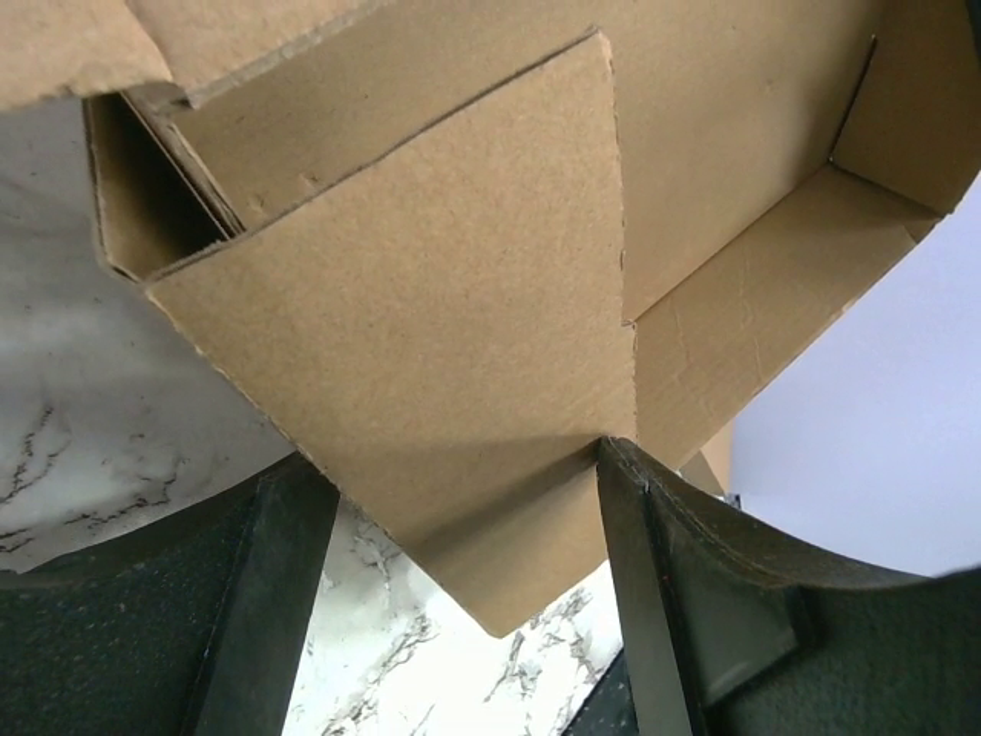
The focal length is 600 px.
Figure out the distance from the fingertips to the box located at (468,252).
2.9 inches
